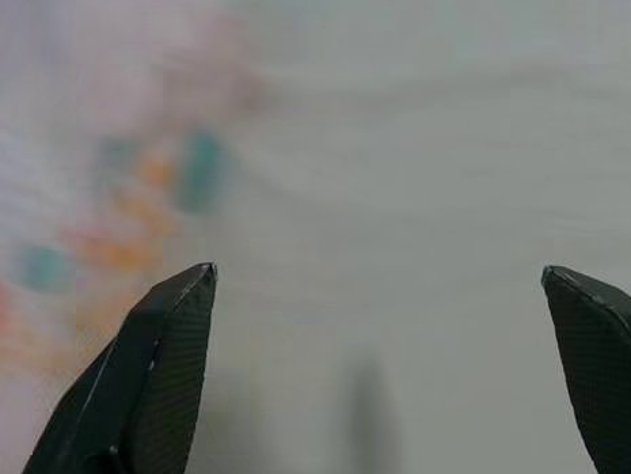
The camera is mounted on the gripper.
which of point <158, 69> and point <190, 389> does the camera see from farther away
(1) point <190, 389>
(2) point <158, 69>
2
which of point <185, 383> and point <330, 155> does the camera see from farther away
(1) point <330, 155>
(2) point <185, 383>
1
Range to point <316, 113>?
(1) 195 millimetres
(2) 336 millimetres
2
